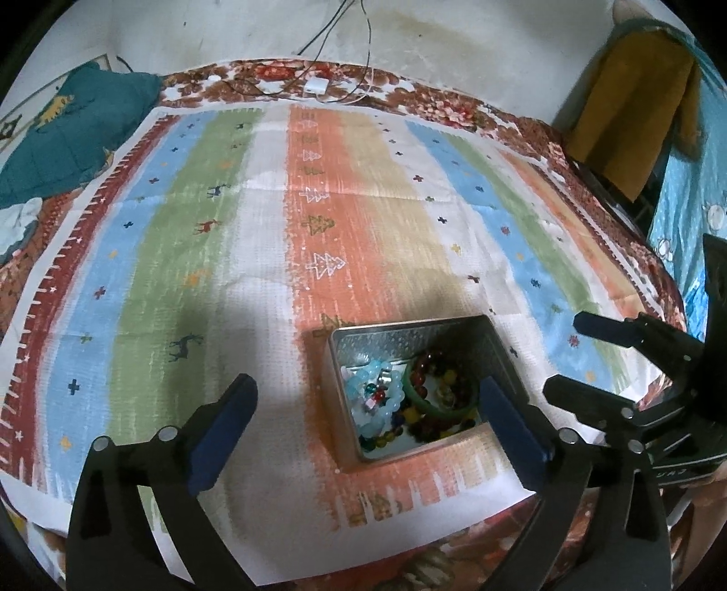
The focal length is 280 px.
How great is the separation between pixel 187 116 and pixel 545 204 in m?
0.972

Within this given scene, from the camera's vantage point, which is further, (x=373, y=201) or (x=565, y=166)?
(x=565, y=166)

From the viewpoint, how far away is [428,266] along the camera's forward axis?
1.139ft

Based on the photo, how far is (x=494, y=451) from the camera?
217 millimetres

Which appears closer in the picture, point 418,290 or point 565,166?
point 418,290

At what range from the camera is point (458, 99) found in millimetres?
866

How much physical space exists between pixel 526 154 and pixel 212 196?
43.10 inches

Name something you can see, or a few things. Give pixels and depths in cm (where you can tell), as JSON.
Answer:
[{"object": "light blue bead bracelet", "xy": [386, 400]}, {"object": "dark red bead bracelet", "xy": [436, 364]}, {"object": "teal quilt", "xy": [68, 132]}, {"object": "striped cloth", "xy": [227, 227], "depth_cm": 30.3}, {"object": "small metal box", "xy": [409, 332], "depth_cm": 21.5}, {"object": "green bangle", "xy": [420, 400]}]

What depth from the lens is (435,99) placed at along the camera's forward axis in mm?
817

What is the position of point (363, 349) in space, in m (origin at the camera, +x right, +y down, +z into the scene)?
(-0.004, 0.038, 0.216)

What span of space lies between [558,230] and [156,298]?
764 mm

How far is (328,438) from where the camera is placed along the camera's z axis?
20.0 centimetres

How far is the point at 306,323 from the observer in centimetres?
25.9

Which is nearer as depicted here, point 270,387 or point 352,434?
point 352,434

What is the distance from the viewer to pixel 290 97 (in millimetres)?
630

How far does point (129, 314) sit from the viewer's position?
8.09 inches

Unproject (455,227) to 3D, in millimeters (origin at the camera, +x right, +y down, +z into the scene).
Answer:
(136, -113, 413)

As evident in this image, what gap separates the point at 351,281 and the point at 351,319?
48 mm
